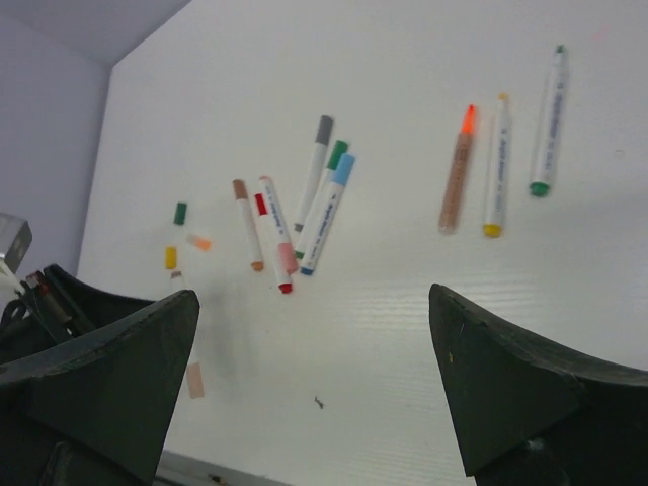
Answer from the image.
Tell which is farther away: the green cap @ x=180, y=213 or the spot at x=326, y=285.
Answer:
The green cap @ x=180, y=213
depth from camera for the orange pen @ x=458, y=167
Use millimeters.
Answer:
309 mm
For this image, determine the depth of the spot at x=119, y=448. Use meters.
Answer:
0.093 m
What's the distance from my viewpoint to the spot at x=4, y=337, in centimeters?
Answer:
29.5 cm
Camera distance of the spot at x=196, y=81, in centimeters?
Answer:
60.8 cm
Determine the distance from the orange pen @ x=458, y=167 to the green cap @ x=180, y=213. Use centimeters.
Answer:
38.2 cm
